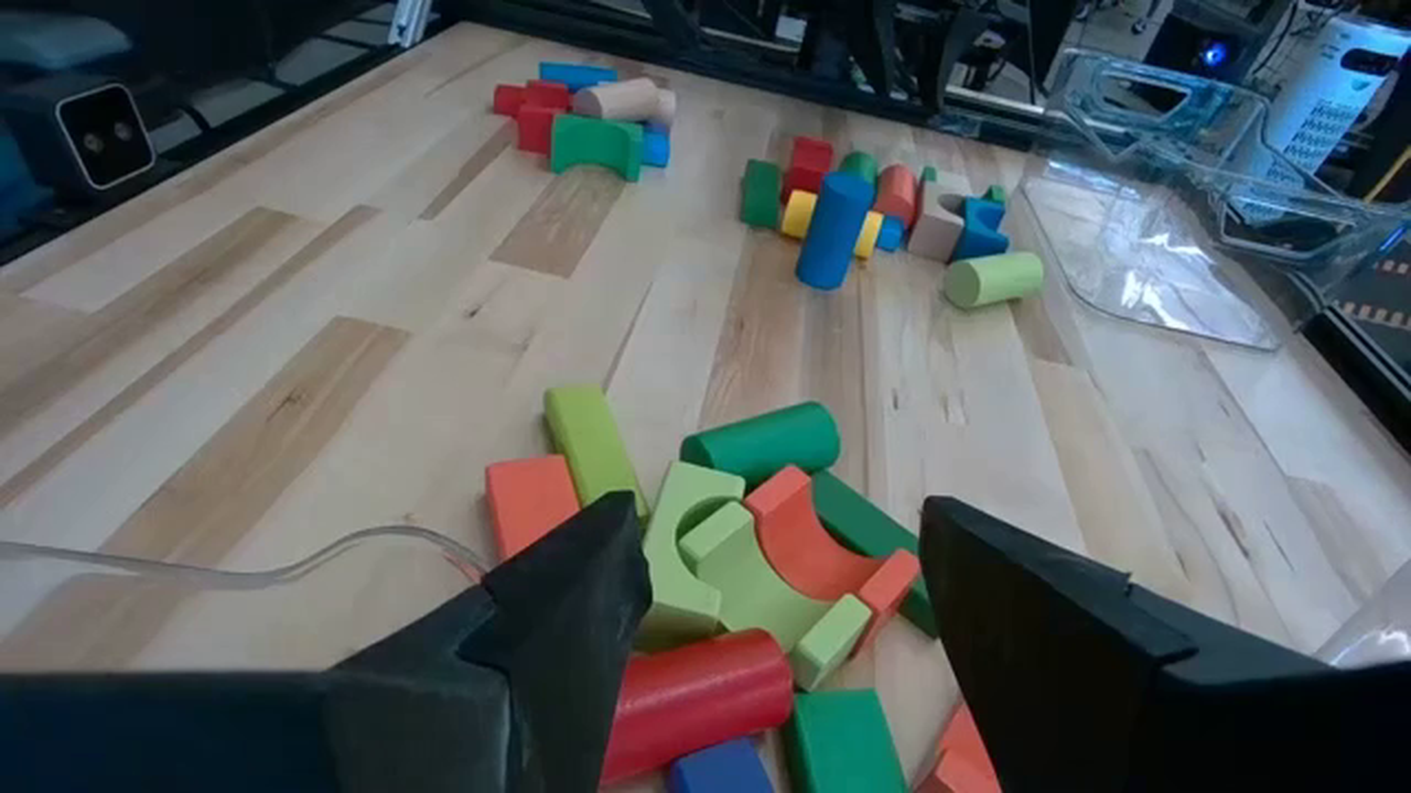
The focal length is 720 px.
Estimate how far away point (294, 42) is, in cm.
53.5
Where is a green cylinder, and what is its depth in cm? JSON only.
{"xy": [781, 439], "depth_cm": 28.5}
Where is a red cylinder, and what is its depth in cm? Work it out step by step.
Position in the image: (708, 692)
Endpoints: (672, 650), (703, 747)
Apparent span = √((703 - 672)² + (747 - 650)²) = 102 px
Physical span ≈ 2.7 cm
Depth = focal length · physical span / apparent span = 720 · 2.7 / 102 = 19.1 cm
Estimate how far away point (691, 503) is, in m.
0.248
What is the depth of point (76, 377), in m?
0.275
